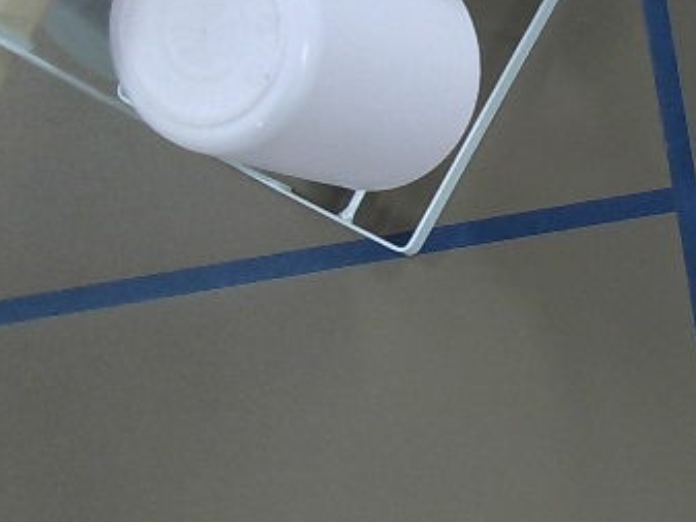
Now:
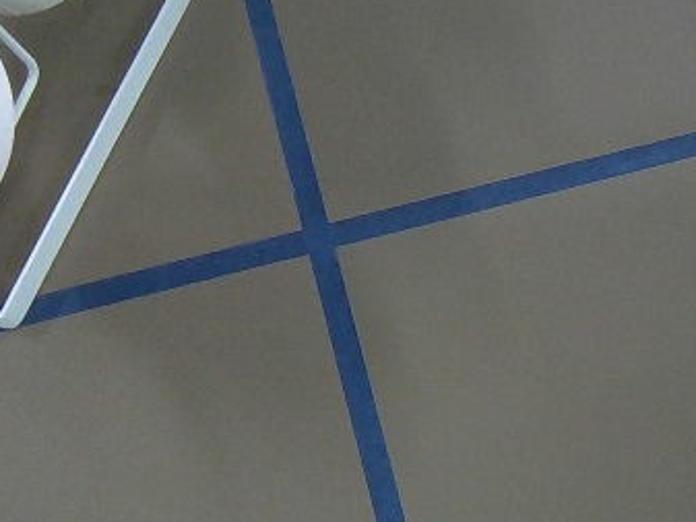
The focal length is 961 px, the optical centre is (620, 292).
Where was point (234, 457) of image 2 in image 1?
[596, 394]
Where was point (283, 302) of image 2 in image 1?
[650, 255]
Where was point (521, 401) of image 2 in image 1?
out of view
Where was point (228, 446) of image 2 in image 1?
[591, 384]
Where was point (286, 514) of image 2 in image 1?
[638, 453]
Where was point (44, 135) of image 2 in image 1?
hidden
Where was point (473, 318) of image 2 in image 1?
out of view
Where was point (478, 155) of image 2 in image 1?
out of view
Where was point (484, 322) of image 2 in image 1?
out of view
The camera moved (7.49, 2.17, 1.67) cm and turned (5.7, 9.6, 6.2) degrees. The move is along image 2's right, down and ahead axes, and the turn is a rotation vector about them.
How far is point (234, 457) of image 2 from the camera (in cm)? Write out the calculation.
Same point in image 1: (596, 394)
Lens distortion: small
With the camera's turn undone = (596, 394) rotated by (-5.7, -9.6, -6.2) degrees = (448, 506)
Shift in x = 448 - 234 = 214 px
Pixels from centre = 448 - 620 = -172 px
Depth = (focal length * move right - pixels from centre * move ahead) / shift = (961 * 7.49 - (-172) * 1.67) / 214 = (7197.89 - (-287.24)) / 214 = 7485.13 / 214 = 35.0 cm
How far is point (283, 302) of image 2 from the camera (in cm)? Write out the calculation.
Same point in image 1: (650, 255)
Lens distortion: small
With the camera's turn undone = (650, 255) rotated by (-5.7, -9.6, -6.2) degrees = (489, 357)
Shift in x = 489 - 283 = 206 px
Pixels from centre = 489 - 620 = -131 px
Depth = (focal length * move right - pixels from centre * move ahead) / shift = (961 * 7.49 - (-131) * 1.67) / 206 = (7197.89 - (-218.77)) / 206 = 7416.66 / 206 = 36.0 cm
